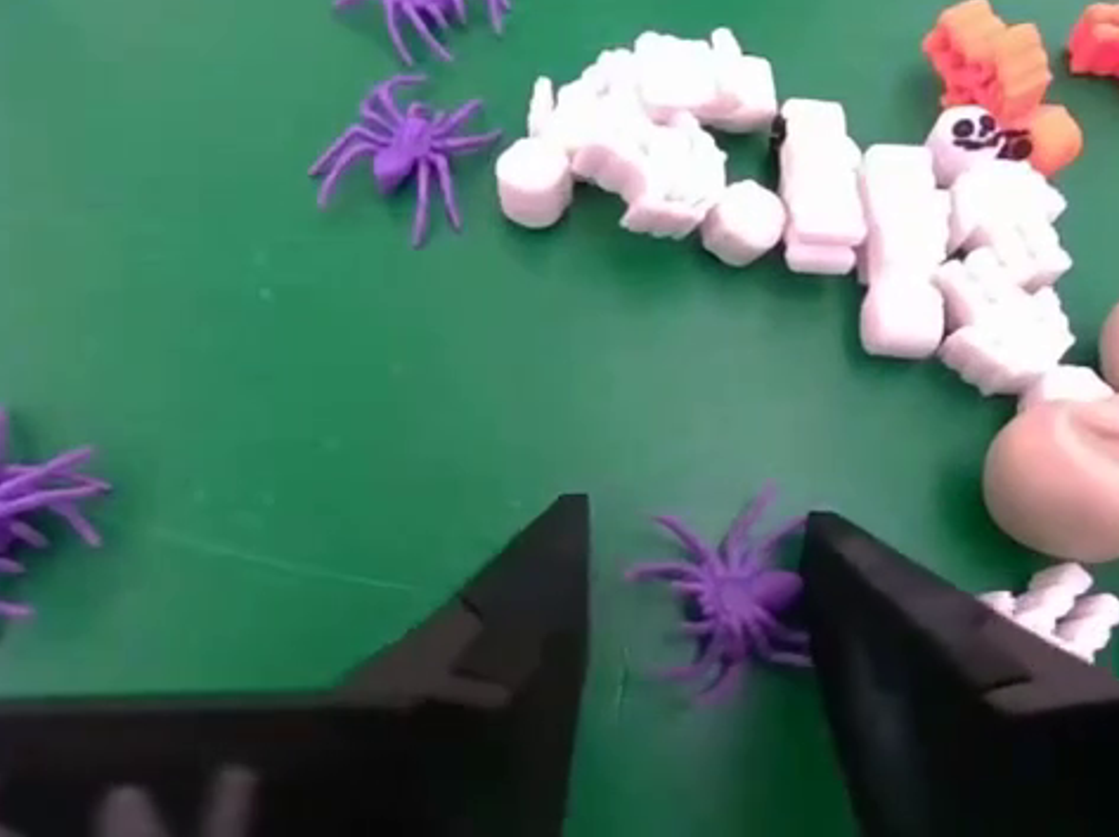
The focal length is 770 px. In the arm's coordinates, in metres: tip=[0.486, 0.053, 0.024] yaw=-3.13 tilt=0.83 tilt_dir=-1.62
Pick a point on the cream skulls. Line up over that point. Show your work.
Cream skulls: pixel (1101, 466)
Going straight down, the gripper lands at: (689, 548)
Error right in the image ≈ 0.053 m
Error up in the image ≈ 0.006 m
Image right, in the arm's axes = (cos(yaw), sin(yaw)) = (cos(-3.13), sin(-3.13)) = (-1.000, -0.012)
Image up, in the arm's axes = (-sin(yaw), cos(yaw)) = (0.012, -1.000)
Move = error right × image right + error up × image up = 0.053 × (-1.000, -0.012) + 0.006 × (0.012, -1.000) = (-0.053, -0.007) m
Goal = tip + move = (0.486, 0.053) + (-0.053, -0.007) = (0.433, 0.046) m
Distance to move = √((-0.053)² + (-0.007)²) = 0.053 m
Lined up already (within 0.02 m)? 0.053 ≥ 0.02, so no
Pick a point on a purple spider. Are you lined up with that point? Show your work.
Purple spider: pixel (729, 597)
Going straight down, the gripper lands at: (689, 548)
Error right in the image ≈ 0.006 m
Error up in the image ≈ -0.007 m
Image right, in the arm's axes = (cos(yaw), sin(yaw)) = (cos(-3.13), sin(-3.13)) = (-1.000, -0.012)
Image up, in the arm's axes = (-sin(yaw), cos(yaw)) = (0.012, -1.000)
Move = error right × image right + error up × image up = 0.006 × (-1.000, -0.012) + (-0.007) × (0.012, -1.000) = (-0.006, 0.007) m
Goal = tip + move = (0.486, 0.053) + (-0.006, 0.007) = (0.480, 0.060) m
Distance to move = √((-0.006)² + 0.007²) = 0.009 m
Lined up (within 0.02 m)? 0.009 < 0.02, so yes
